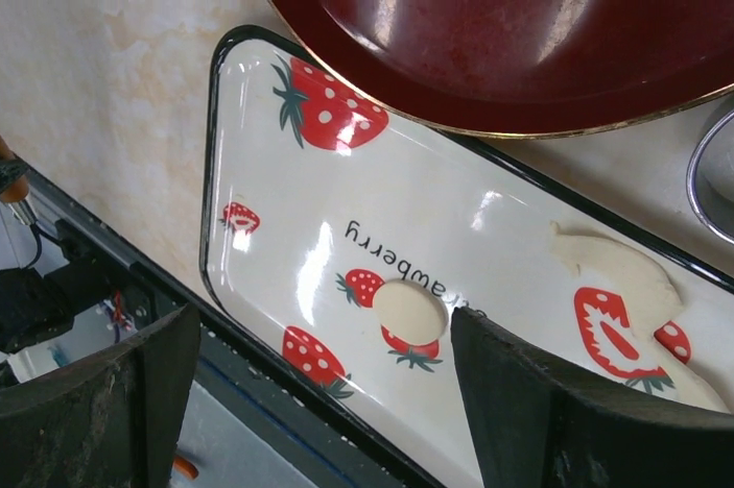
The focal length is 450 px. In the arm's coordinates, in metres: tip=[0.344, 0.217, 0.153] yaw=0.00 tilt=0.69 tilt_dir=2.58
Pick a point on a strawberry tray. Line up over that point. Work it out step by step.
Strawberry tray: at (357, 198)
Where the gripper would land: (470, 190)
Offset right in the picture ~ -0.072 m
Offset up in the picture ~ -0.023 m
Picture right, in the arm's axes = (cos(yaw), sin(yaw)) = (cos(0.00), sin(0.00)) = (1.000, 0.000)
Picture up, in the arm's axes = (-sin(yaw), cos(yaw)) = (0.000, 1.000)
Move = offset right * picture right + offset up * picture up = -0.072 * (1.000, 0.000) + (-0.023) * (0.000, 1.000) = (-0.072, -0.023) m
Goal = tip + move = (0.344, 0.217) + (-0.072, -0.023) = (0.272, 0.194) m
Distance to move = sqrt((-0.072)**2 + (-0.023)**2) = 0.076 m
Already lined up (within 0.02 m)? 0.076 >= 0.02, so no
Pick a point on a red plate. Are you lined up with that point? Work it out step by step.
Red plate: at (498, 68)
Where the gripper would land: (470, 190)
Offset right in the picture ~ 0.005 m
Offset up in the picture ~ 0.063 m
Picture right, in the arm's axes = (cos(yaw), sin(yaw)) = (cos(0.00), sin(0.00)) = (1.000, 0.000)
Picture up, in the arm's axes = (-sin(yaw), cos(yaw)) = (0.000, 1.000)
Move = offset right * picture right + offset up * picture up = 0.005 * (1.000, 0.000) + 0.063 * (0.000, 1.000) = (0.005, 0.063) m
Goal = tip + move = (0.344, 0.217) + (0.005, 0.063) = (0.349, 0.280) m
Distance to move = sqrt(0.005**2 + 0.063**2) = 0.063 m
Lined up (within 0.02 m)? 0.063 >= 0.02, so no
